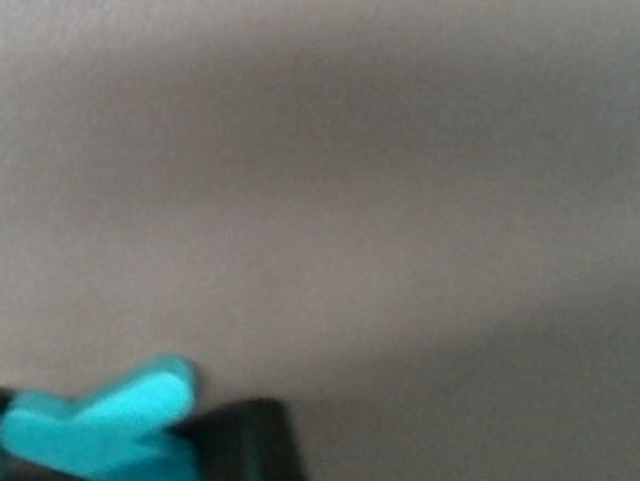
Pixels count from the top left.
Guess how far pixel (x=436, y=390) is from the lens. 16.5 cm.
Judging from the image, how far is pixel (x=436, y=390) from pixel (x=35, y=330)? 7.1 cm.
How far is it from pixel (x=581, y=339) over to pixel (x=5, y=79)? 10.9 cm.
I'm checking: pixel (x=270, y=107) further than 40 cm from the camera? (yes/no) No.
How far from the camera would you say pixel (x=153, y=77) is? 14.5 cm.
